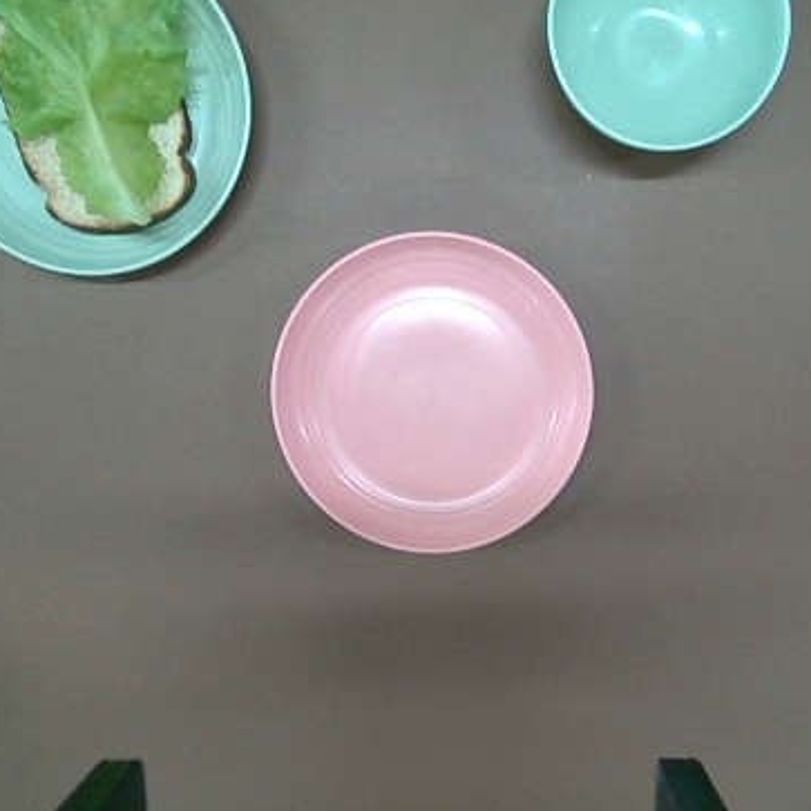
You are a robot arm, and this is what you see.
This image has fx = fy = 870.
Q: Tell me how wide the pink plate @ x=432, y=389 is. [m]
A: Around 0.199 metres.
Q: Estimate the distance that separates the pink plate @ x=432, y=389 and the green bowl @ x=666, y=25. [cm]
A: Around 26.3 centimetres.
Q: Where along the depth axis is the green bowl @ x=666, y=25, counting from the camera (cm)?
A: Around 52.0 centimetres.
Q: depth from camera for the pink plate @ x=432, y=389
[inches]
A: Around 21.8 inches.
